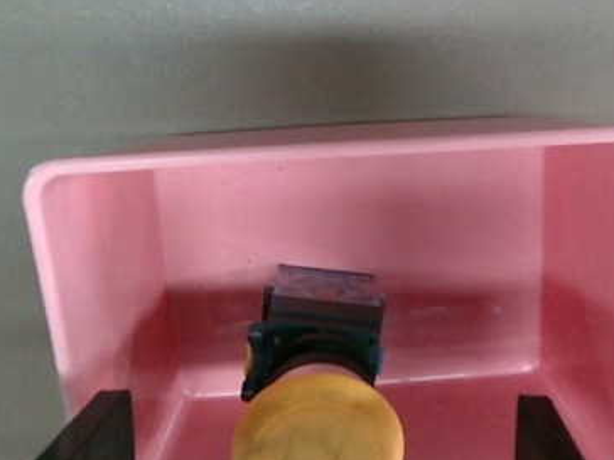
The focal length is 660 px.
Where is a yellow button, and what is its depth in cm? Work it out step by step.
Location: (319, 440)
Edges: (233, 449), (402, 449)
Span in the image = 402 − 233 = 169 px
Physical span ≈ 3.8 cm
Distance = focal length × physical span ÷ span in the image = 660 × 3.8 ÷ 169 = 14.8 cm
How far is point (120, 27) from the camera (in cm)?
19.9
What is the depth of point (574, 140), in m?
0.15
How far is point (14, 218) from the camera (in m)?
0.21
